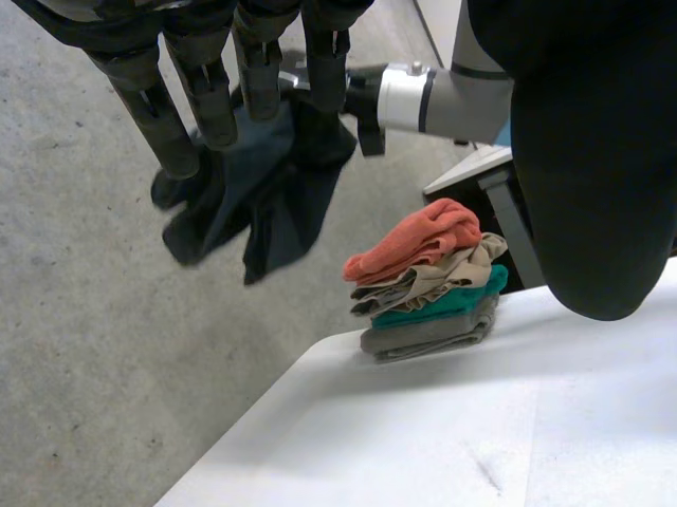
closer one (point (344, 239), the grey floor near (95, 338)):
grey floor near (95, 338)
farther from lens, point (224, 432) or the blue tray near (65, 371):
not visible
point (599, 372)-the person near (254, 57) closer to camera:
no person in this image
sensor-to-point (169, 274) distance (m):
0.75
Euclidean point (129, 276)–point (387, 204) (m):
0.99
